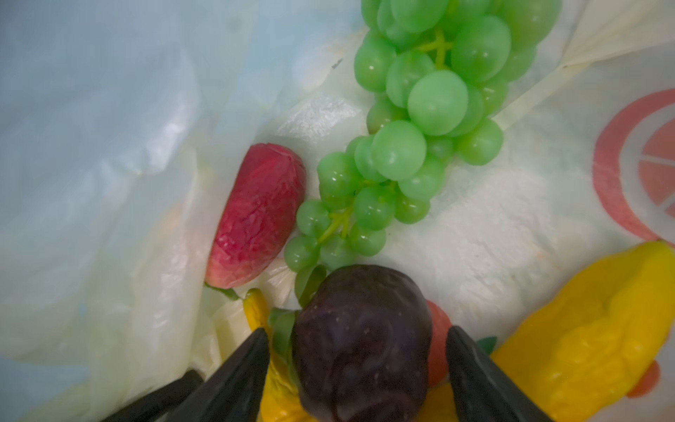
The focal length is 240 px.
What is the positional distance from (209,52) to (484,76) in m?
0.162

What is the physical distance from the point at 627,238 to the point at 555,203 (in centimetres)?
3.2

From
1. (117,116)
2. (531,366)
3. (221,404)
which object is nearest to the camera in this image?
(221,404)

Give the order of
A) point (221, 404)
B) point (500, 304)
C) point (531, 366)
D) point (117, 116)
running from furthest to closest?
point (117, 116), point (500, 304), point (531, 366), point (221, 404)

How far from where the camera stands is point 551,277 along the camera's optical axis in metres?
0.109

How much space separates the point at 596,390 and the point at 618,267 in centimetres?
4.3

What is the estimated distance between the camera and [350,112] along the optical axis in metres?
0.131

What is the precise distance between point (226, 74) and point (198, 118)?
3.1 centimetres

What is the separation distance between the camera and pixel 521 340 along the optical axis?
0.326ft

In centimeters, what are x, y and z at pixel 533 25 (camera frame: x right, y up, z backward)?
(5.8, 5.5, -7.7)

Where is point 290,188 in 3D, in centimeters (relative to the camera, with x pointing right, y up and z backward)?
(-3.3, 0.8, -12.0)

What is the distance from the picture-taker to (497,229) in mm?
114

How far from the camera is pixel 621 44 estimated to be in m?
0.108

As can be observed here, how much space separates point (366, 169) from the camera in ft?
0.297

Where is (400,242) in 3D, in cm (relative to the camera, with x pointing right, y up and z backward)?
(2.3, -1.8, -12.2)

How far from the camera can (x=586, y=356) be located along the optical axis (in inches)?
3.25

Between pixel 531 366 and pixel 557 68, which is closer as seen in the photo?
pixel 531 366

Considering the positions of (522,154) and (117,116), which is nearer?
(522,154)

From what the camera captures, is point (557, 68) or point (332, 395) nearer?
point (332, 395)

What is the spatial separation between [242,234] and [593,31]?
184 millimetres

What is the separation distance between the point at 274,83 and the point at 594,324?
0.182m

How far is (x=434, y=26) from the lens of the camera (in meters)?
0.079

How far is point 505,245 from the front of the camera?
11.3cm
